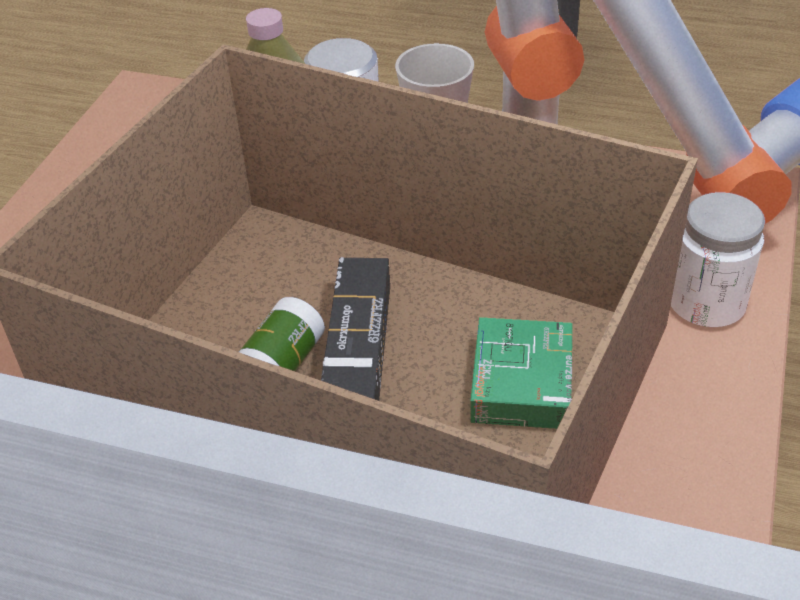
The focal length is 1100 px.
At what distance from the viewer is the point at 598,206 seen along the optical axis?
84.6 cm

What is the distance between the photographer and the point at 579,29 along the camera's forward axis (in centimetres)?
256.6

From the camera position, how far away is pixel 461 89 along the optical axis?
1.03m

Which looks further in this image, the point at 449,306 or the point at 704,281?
the point at 449,306

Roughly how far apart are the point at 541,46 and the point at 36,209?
1.635 feet

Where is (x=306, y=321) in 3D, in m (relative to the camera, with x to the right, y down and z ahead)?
(-0.073, 0.017, 0.864)

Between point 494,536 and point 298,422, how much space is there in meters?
0.33

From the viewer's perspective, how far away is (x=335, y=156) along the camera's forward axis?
93.9 cm

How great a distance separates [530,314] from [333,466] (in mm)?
549

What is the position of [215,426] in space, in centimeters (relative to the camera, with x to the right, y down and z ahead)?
(-6.6, 4.6, 39.7)

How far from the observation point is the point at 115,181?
830 millimetres

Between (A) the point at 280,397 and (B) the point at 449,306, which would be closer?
(A) the point at 280,397

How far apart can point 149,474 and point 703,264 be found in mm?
564

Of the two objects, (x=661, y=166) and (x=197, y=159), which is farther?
(x=197, y=159)

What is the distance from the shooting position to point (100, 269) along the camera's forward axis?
2.770 ft

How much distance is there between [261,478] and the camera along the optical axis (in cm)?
38.0

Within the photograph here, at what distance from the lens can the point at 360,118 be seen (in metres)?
0.90
